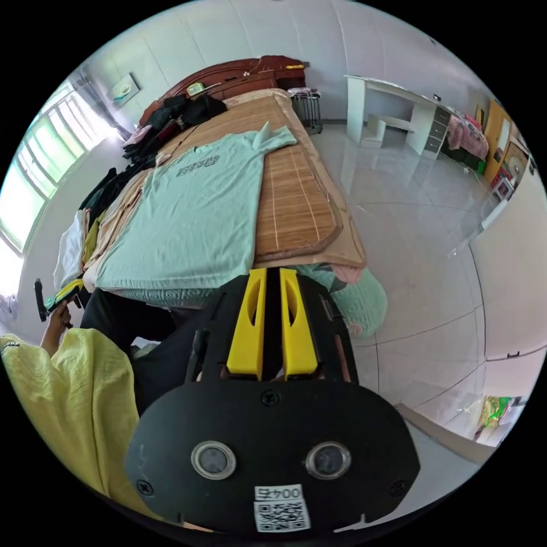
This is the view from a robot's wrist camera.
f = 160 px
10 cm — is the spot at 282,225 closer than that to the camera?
no
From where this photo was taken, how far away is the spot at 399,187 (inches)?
41.3 in
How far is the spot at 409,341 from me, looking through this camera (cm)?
68.0 cm
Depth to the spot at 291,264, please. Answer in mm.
276 mm
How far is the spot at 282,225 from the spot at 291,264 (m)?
0.075 m
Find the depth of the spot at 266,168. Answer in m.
0.417 m
